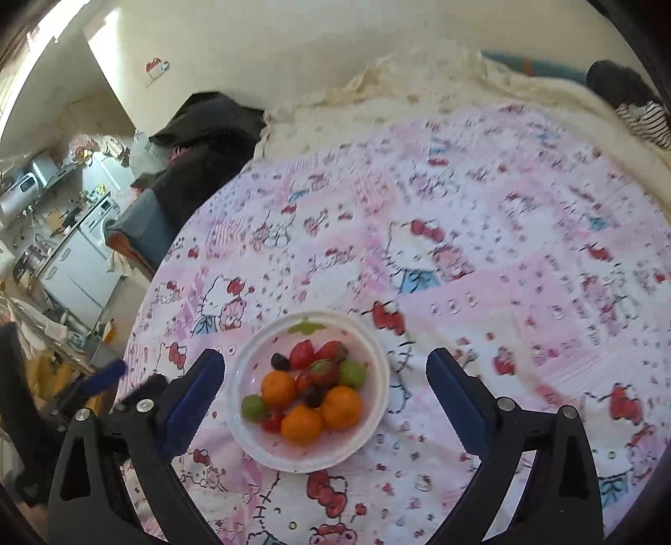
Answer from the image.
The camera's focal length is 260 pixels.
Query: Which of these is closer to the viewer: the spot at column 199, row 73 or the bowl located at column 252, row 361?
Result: the bowl located at column 252, row 361
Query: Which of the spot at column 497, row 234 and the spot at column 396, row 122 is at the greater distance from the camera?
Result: the spot at column 396, row 122
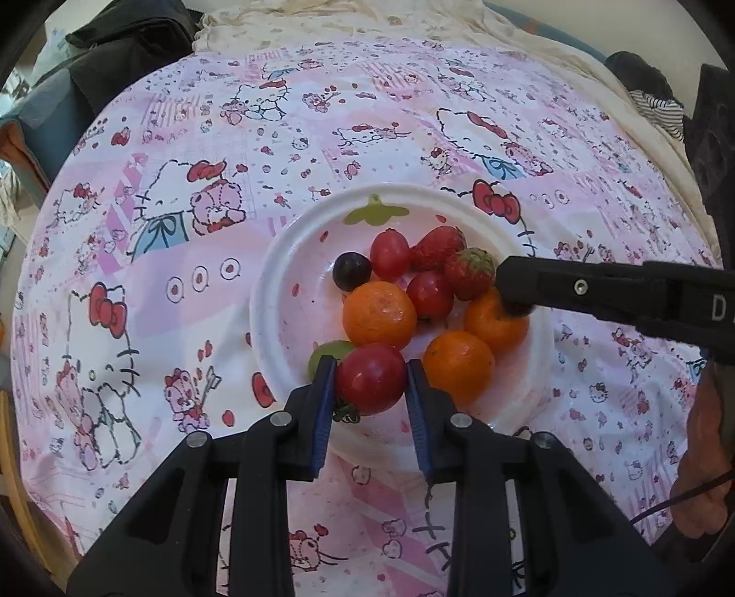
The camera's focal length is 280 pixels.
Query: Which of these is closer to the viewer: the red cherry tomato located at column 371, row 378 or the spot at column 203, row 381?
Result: the red cherry tomato located at column 371, row 378
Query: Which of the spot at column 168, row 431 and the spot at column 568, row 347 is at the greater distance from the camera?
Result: the spot at column 568, row 347
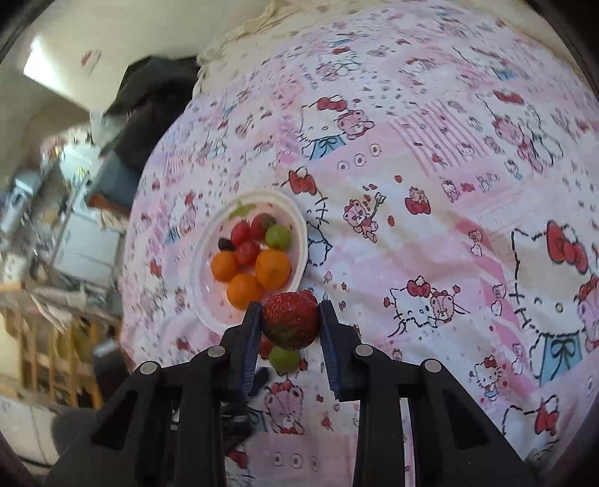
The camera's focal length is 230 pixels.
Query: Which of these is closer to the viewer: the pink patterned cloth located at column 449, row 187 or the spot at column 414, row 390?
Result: the spot at column 414, row 390
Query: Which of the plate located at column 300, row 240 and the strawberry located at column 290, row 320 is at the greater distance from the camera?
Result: the plate
